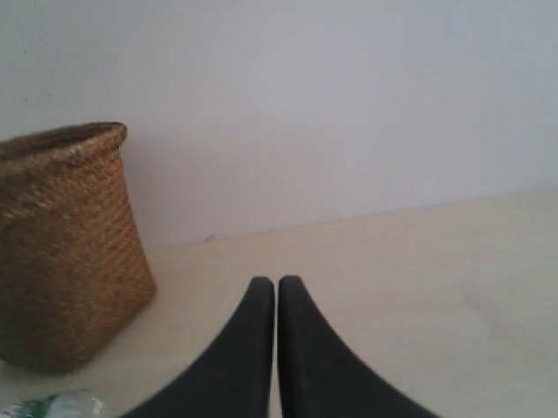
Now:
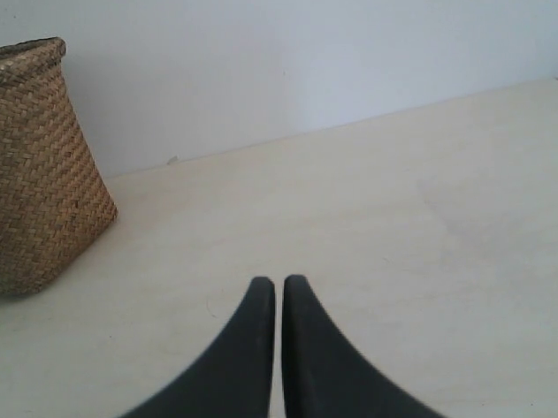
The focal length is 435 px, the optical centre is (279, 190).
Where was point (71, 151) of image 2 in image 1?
[121, 228]
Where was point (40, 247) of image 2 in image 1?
[84, 322]
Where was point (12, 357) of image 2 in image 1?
out of view
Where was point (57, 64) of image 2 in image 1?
[118, 147]
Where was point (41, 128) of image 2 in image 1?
[98, 206]
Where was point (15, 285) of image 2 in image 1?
[55, 360]
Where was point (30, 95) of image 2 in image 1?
[92, 175]
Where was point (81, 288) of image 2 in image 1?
[119, 367]
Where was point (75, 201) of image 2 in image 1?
[120, 277]
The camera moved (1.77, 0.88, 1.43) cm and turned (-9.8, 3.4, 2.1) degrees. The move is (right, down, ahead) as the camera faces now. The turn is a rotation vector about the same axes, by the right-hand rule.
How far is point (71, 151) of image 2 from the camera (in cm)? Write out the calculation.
Same point in image 1: (121, 228)
Lens distortion: small
Corrected for the turn = (121, 228) rotated by (9.8, -3.4, -2.1) degrees = (91, 160)
Parallax in x = 91 - 71 = 20 px
Pixels from centre = 91 - 279 = -188 px
Depth = (focal length · move right - pixels from centre · move ahead) / parallax = (435 · 1.77 - (-188) · 1.43) / 20 = (769.95 - (-268.84)) / 20 = 1038.79 / 20 = 51.9 cm
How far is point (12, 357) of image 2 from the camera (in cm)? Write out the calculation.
Same point in image 1: out of view, so can't triangulate
Estimated depth ≈ 41.3 cm
